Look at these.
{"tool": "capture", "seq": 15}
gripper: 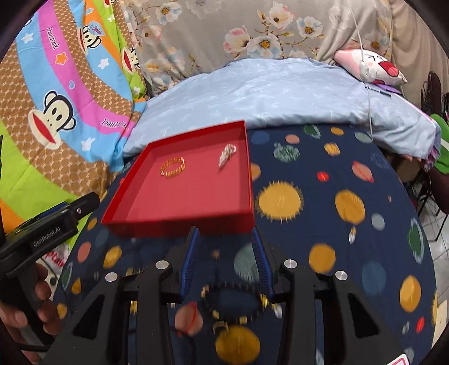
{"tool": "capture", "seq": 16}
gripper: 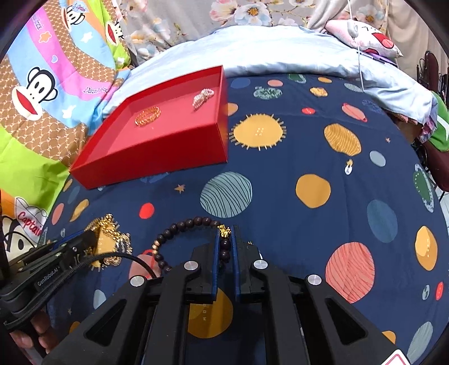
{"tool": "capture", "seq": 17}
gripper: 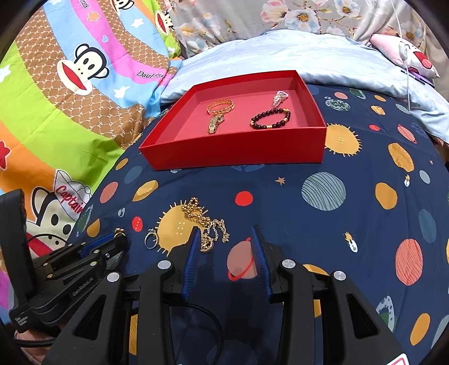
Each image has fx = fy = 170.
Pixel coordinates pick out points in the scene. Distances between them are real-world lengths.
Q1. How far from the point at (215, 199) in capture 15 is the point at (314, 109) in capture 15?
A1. ~33.8 centimeters.

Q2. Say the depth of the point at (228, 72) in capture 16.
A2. ~32.1 centimeters.

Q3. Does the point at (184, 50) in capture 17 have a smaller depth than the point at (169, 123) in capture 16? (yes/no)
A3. No.

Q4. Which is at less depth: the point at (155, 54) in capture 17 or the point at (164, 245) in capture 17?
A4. The point at (164, 245) in capture 17.

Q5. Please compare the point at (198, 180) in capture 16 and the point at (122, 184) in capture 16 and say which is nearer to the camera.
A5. The point at (198, 180) in capture 16.

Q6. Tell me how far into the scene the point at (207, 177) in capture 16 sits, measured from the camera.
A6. ~17.7 centimeters.

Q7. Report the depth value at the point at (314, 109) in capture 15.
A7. ~36.4 centimeters.

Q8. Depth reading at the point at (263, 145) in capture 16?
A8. ~18.8 centimeters.

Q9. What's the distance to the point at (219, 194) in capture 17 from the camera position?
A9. ~19.8 centimeters.

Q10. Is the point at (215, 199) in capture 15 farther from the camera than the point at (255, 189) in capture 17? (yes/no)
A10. Yes.

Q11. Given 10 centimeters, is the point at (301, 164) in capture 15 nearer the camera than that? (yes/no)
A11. No.

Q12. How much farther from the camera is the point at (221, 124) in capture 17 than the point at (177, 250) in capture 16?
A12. 15.2 centimeters.

